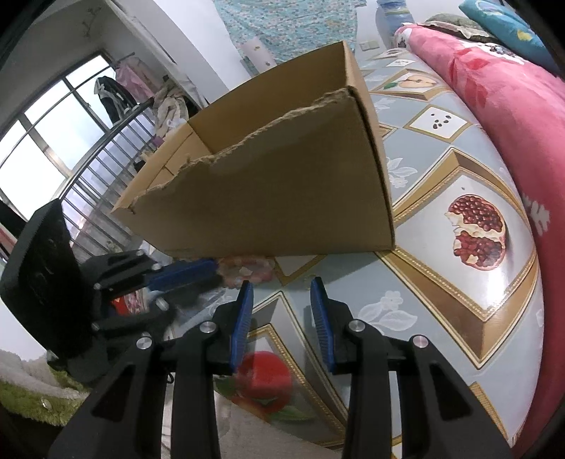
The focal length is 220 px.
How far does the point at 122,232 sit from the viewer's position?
2.042 m

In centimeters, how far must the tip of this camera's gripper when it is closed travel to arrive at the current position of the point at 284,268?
5.2

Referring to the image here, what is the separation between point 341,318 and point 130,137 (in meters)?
2.961

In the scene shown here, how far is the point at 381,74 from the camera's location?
31.8cm

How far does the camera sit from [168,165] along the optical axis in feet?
0.983

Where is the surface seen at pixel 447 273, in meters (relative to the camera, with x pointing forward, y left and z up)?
(0.106, -0.106, -0.026)

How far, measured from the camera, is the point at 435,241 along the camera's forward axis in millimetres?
121

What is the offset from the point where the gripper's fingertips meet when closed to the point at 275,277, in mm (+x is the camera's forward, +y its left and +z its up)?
(49, 5, 0)

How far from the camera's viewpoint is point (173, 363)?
63mm

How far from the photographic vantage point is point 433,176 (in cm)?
14.7

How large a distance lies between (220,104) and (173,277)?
0.919 feet

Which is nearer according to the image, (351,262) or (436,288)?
(436,288)

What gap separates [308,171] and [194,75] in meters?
2.067

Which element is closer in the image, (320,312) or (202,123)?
(320,312)

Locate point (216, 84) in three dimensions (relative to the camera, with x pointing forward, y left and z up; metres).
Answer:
(1.511, 0.553, 1.299)

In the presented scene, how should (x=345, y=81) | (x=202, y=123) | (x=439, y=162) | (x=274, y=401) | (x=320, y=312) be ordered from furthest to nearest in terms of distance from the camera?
(x=202, y=123), (x=345, y=81), (x=439, y=162), (x=274, y=401), (x=320, y=312)

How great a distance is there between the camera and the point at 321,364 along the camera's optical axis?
0.387 feet

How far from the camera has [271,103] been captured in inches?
10.91

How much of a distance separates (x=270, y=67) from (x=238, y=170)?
6.959ft

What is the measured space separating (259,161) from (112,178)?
8.948ft

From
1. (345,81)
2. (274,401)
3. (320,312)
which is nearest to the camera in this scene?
(320,312)

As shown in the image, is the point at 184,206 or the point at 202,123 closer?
the point at 184,206

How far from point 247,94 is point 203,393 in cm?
33.8

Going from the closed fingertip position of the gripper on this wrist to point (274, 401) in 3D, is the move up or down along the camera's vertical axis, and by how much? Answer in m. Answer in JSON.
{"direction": "down", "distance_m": 0.079}

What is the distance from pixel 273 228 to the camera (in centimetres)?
15.0

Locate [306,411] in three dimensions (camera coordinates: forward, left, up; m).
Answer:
(0.102, -0.017, -0.113)

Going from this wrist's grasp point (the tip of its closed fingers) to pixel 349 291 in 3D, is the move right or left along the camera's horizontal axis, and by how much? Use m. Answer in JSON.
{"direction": "right", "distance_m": 0.046}
